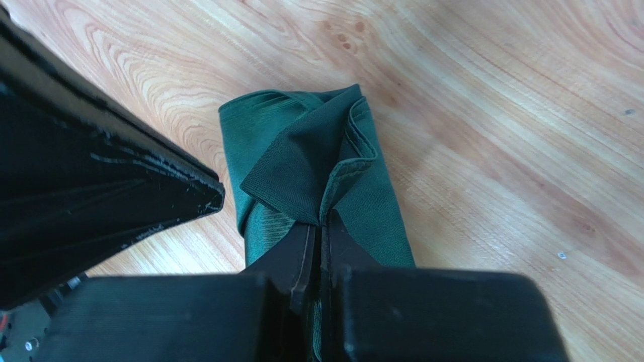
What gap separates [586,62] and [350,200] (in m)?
0.115

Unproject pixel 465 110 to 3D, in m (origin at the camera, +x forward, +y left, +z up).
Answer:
(0.154, -0.070, 0.033)

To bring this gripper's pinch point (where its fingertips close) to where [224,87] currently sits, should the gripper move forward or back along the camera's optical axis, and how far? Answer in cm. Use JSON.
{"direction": "forward", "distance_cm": 5.6}

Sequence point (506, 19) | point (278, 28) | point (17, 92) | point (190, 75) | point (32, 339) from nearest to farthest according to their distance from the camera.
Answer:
point (17, 92)
point (506, 19)
point (278, 28)
point (190, 75)
point (32, 339)

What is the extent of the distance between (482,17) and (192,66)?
6.80 inches

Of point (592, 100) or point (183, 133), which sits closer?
point (592, 100)

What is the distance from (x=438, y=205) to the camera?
16.1cm

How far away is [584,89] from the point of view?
135 millimetres

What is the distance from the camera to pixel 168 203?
11.2cm

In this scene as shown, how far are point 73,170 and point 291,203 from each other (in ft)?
0.216

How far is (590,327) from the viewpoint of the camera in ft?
0.461

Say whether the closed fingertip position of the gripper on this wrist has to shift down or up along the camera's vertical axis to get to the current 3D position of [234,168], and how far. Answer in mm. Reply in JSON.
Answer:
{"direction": "up", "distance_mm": 23}

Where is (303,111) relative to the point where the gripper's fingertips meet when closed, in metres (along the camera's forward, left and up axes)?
(0.012, 0.007, 0.051)

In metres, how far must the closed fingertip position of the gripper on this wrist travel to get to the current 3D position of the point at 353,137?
0.040

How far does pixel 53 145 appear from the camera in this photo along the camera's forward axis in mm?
77

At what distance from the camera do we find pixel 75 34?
257mm

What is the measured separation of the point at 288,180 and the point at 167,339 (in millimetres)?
95

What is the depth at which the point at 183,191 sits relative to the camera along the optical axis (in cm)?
11.3

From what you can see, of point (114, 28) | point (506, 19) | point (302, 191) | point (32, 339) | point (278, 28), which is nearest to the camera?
point (302, 191)

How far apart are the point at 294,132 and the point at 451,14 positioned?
96 millimetres

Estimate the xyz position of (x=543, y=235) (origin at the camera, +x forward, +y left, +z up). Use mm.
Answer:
(145, -102, -25)

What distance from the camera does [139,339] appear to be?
0.099 feet

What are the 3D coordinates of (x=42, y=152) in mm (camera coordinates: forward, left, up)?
(76, 65, 7)

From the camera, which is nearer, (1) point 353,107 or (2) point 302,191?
(2) point 302,191

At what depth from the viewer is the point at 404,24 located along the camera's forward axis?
16.2cm

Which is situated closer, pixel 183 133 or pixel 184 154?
pixel 184 154

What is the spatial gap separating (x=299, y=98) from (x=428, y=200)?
8.3 cm
